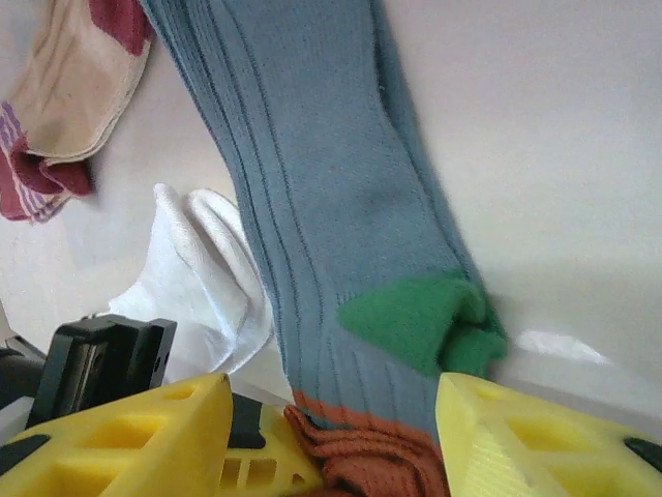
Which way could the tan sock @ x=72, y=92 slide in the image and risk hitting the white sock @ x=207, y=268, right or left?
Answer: right
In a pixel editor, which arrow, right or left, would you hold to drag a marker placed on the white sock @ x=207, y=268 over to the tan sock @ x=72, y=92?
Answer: left
